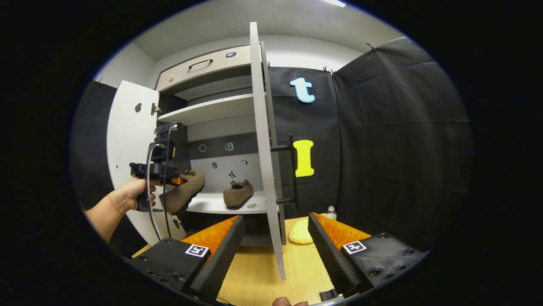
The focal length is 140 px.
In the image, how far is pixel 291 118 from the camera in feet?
3.375

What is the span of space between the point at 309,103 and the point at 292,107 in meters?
0.149

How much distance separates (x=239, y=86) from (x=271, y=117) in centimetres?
40.1

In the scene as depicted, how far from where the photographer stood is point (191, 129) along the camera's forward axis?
718 mm

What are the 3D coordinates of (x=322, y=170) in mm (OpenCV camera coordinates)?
(417, 131, 1072)

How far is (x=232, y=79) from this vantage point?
52.1cm

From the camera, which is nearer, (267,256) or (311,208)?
(267,256)

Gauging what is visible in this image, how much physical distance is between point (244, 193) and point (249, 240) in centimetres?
24.7

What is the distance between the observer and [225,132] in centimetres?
72.9

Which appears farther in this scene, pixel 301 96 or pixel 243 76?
pixel 301 96

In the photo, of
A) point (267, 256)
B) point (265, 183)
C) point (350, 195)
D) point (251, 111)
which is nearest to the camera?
point (265, 183)

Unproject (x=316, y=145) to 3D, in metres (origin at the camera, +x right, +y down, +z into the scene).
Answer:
(0.354, -0.095, 1.055)

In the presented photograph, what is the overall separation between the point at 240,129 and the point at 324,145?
696mm

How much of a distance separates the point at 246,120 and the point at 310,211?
3.240ft

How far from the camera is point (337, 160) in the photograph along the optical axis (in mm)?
1072

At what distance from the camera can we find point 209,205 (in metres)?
0.493

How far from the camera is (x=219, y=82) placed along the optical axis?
52.0 centimetres

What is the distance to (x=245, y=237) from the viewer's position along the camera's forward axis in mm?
501

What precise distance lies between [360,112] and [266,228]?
3.391ft

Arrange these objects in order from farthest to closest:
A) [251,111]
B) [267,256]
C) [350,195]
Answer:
1. [350,195]
2. [251,111]
3. [267,256]

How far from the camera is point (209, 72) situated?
398mm

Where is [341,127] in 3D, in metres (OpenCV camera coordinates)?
(0.593, -0.281, 1.034)

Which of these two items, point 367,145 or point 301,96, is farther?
point 301,96
